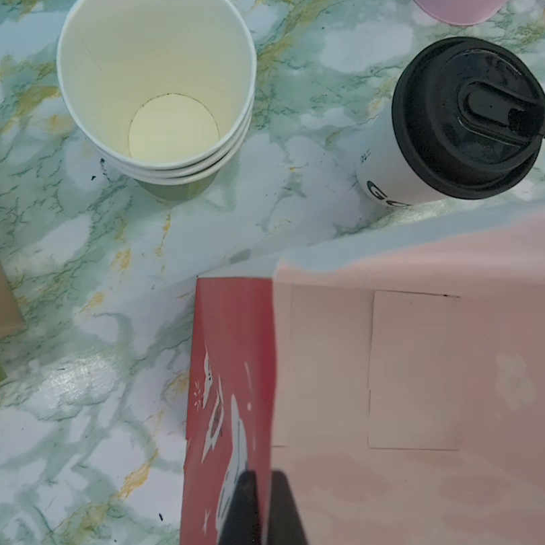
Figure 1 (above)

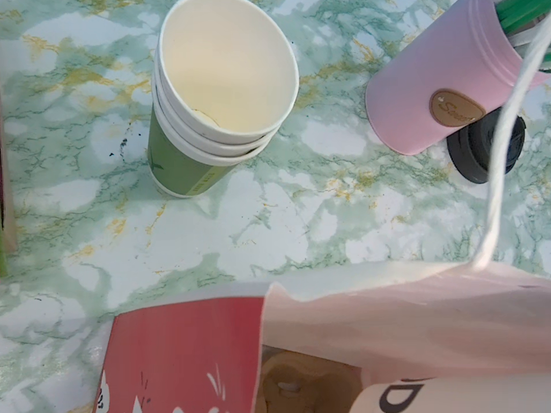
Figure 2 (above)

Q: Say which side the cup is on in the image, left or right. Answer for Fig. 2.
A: Right.
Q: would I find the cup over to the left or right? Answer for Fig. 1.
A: Left.
